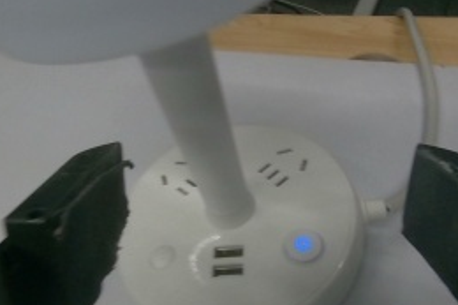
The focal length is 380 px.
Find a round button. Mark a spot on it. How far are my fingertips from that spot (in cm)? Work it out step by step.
Where the fingertips would meet: at (256, 168), depth ~ 11.2 cm
Round button: at (303, 240), depth ~ 16.3 cm
Forward = object depth - fingertip depth = 16.3 - 11.2 = 5.1 cm
Right of the fingertips ~ 2.4 cm
Down from the fingertips ~ 3.4 cm
Distance = sqrt(forward**2 + right**2 + down**2) = sqrt(5.1**2 + 2.4**2 + 3.4**2) = 6.6 cm
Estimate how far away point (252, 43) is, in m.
0.377
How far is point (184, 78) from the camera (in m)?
0.121
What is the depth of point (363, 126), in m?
0.244
